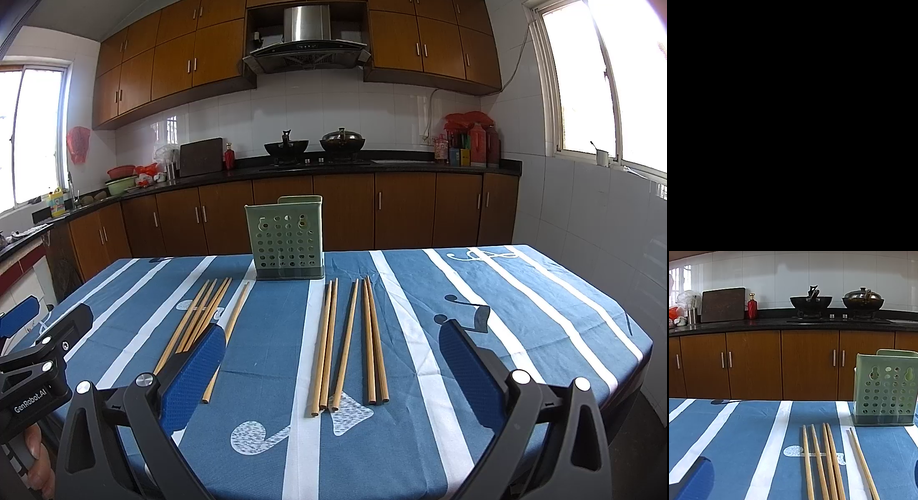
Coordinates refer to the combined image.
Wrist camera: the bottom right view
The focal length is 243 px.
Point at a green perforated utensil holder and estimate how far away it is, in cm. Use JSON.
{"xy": [886, 389], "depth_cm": 45.0}
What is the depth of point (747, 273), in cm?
193.0
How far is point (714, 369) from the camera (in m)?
1.613
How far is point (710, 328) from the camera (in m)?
1.531
